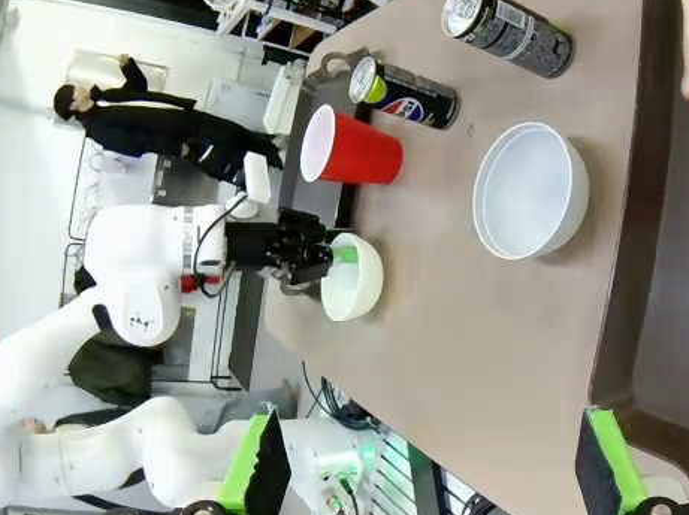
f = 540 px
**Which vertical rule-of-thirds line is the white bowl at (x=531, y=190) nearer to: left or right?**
right

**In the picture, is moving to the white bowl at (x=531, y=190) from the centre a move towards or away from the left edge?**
away from

